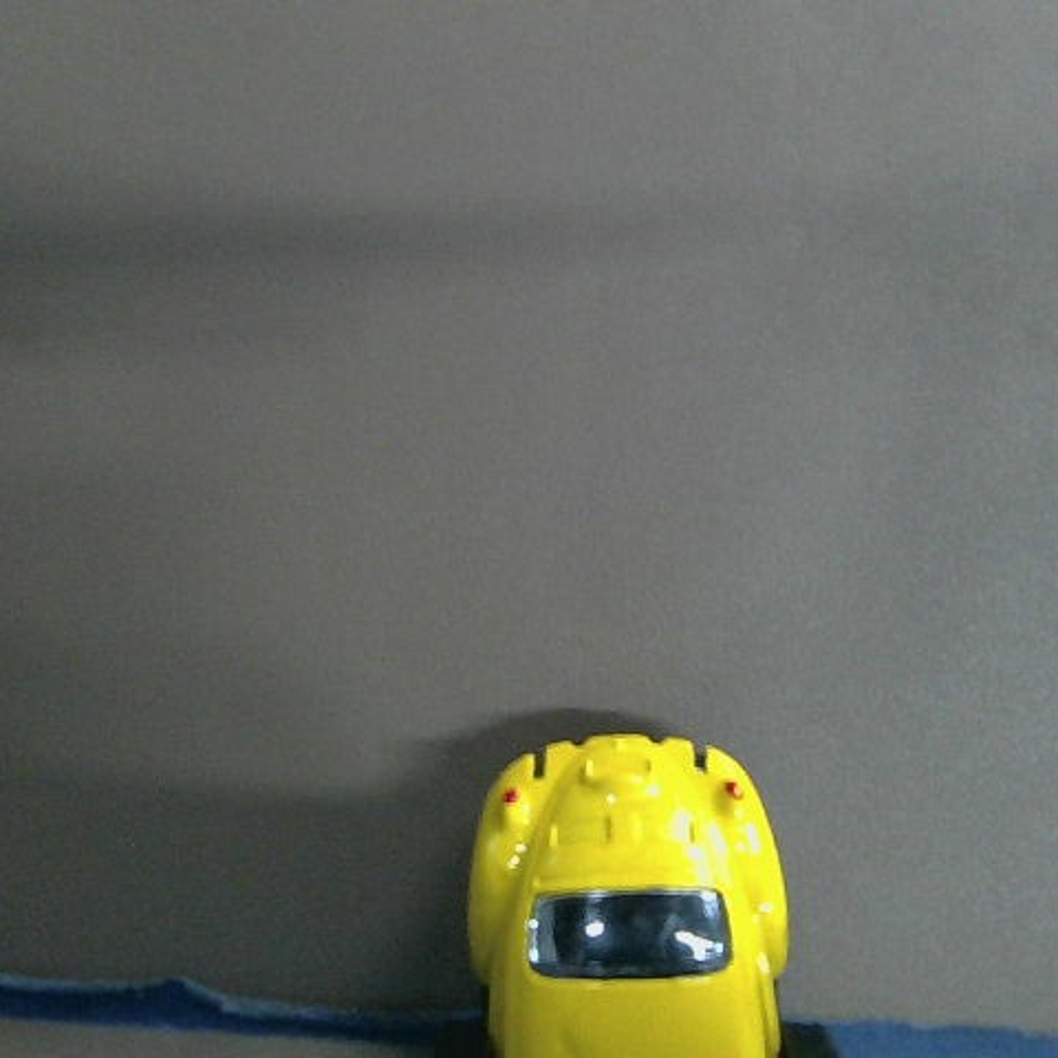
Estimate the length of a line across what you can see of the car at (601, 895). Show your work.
Real span ≈ 4.5 cm
Opposite edges: (470, 895), (783, 895)
Apparent span = 783 - 470 = 313 px
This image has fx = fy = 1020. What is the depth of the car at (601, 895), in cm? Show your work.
Depth = focal length × real span / apparent span = 1020 × 4.5 / 313 = 14.7 cm
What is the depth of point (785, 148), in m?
0.172
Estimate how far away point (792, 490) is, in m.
0.171
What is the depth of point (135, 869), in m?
0.176
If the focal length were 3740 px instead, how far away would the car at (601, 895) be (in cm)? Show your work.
Depth = focal length × real span / apparent span = 3740 × 4.5 / 313 = 53.8 cm
